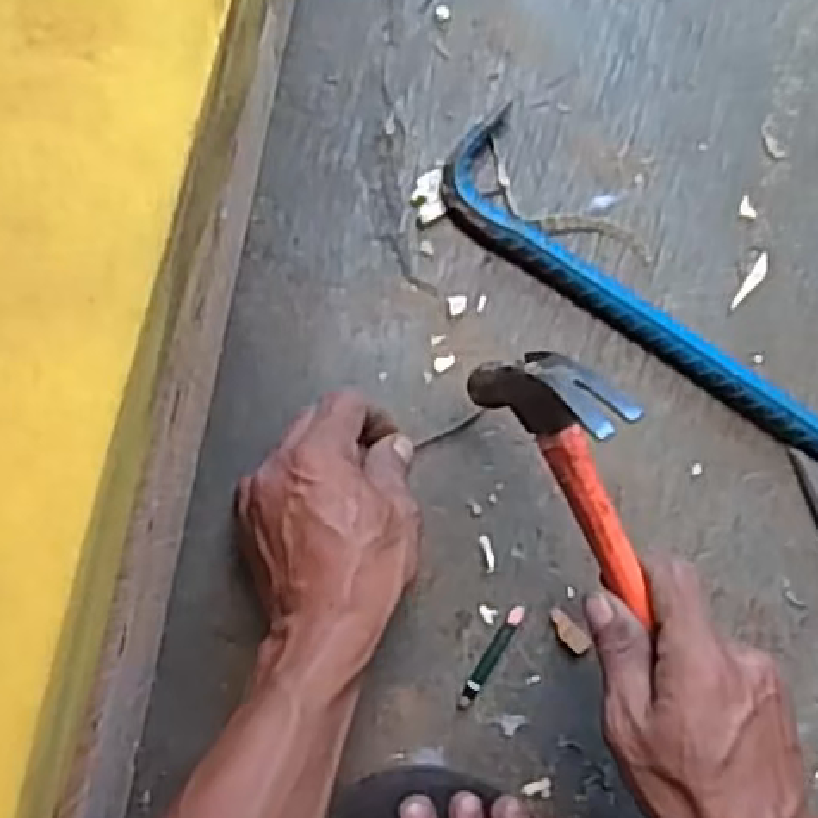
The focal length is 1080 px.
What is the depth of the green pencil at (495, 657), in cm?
57.8
